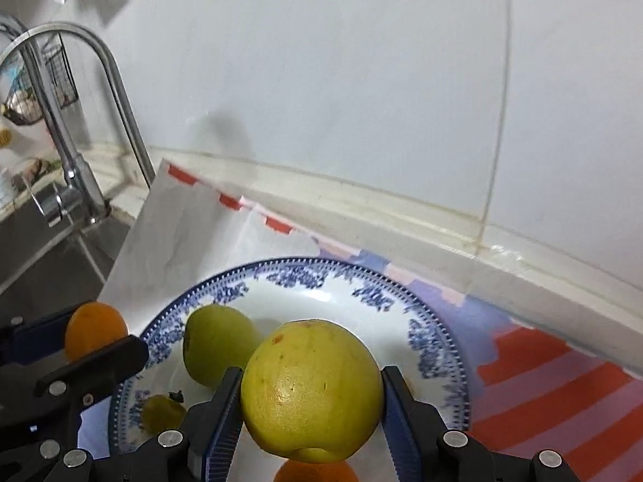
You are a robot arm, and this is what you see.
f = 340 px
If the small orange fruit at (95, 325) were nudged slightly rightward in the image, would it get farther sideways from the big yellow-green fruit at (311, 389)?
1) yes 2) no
2) no
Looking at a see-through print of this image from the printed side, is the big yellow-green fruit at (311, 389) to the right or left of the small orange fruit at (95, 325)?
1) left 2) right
2) right
